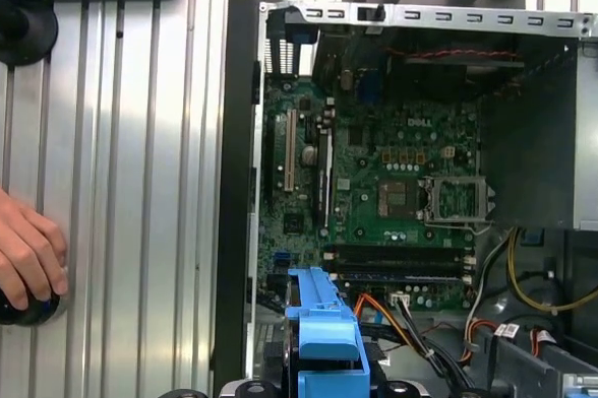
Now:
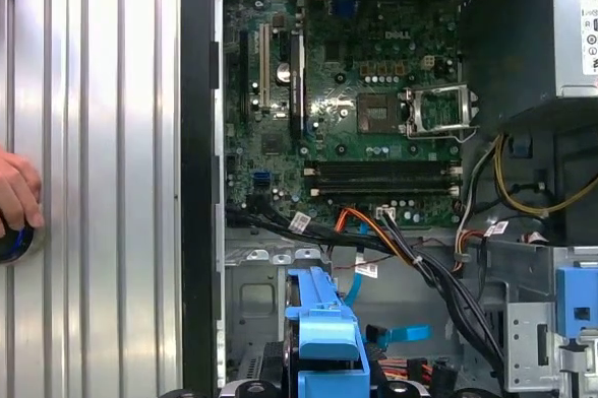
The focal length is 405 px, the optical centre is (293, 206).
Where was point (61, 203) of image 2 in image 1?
[86, 267]
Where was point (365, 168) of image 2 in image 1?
[382, 252]
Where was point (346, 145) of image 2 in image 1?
[364, 228]
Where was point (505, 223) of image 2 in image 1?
[516, 327]
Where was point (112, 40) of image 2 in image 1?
[142, 111]
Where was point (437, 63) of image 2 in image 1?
[457, 153]
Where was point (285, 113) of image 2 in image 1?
[307, 194]
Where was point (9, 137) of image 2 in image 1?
[39, 196]
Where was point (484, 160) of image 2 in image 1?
[497, 251]
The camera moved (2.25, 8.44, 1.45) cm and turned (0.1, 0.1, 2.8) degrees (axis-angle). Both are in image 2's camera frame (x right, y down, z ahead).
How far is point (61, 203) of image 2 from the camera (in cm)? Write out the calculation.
In image 1: (86, 267)
Lens distortion: small
Without the rotation = (86, 267) rotated by (-0.1, -0.1, -2.8) degrees = (88, 278)
Disparity in y = 278 - 203 = 75 px
Pixels from centre = 278 - 206 = 72 px
Depth = (focal length · move down - pixels from centre · move ahead) / disparity = (405 · 8.44 - 72 · 1.45) / 75 = (3418.2 - 104.4) / 75 = 3313.8 / 75 = 44.2 cm
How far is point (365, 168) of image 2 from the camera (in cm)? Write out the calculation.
In image 1: (382, 252)
Lens distortion: small
Without the rotation = (382, 252) rotated by (-0.1, -0.1, -2.8) degrees = (383, 248)
Disparity in y = 248 - 168 = 80 px
Pixels from centre = 248 - 206 = 42 px
Depth = (focal length · move down - pixels from centre · move ahead) / disparity = (405 · 8.44 - 42 · 1.45) / 80 = (3418.2 - 60.9) / 80 = 3357.3 / 80 = 42.0 cm
